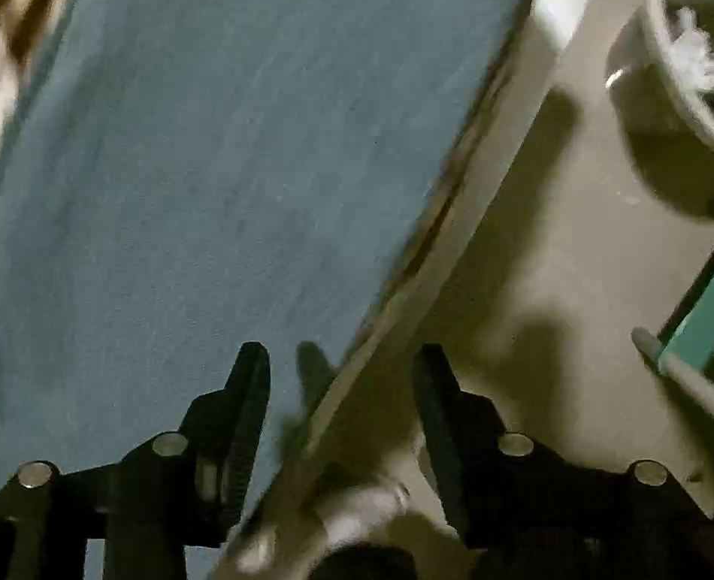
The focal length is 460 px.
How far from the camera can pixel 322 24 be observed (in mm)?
145

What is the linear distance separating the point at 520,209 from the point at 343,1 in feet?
1.927

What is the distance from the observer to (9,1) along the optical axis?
0.166 m

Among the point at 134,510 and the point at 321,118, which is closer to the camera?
the point at 134,510

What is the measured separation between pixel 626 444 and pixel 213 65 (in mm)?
853

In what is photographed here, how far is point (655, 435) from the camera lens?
688 mm

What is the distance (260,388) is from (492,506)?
6.1cm

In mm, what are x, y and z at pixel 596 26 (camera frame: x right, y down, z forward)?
(394, -413, 586)

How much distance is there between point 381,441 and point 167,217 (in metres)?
0.712

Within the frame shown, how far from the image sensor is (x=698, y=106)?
0.373 metres

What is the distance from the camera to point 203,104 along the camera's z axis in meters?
0.161

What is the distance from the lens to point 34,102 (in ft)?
0.571

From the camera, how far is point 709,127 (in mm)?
371

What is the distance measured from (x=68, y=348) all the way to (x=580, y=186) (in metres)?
0.686

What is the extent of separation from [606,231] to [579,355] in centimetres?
20.3

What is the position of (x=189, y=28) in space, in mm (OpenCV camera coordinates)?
(-67, -103, 154)

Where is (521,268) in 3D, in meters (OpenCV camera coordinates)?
(0.255, -0.030, 0.687)

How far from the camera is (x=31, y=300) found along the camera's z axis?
8.08 inches

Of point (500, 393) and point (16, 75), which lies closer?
point (16, 75)

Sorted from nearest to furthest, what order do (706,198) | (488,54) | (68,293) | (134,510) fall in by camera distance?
(134,510)
(488,54)
(68,293)
(706,198)

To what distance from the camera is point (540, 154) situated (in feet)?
2.124

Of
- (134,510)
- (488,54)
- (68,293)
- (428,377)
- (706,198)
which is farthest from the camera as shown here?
(706,198)

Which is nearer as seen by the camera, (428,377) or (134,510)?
(134,510)
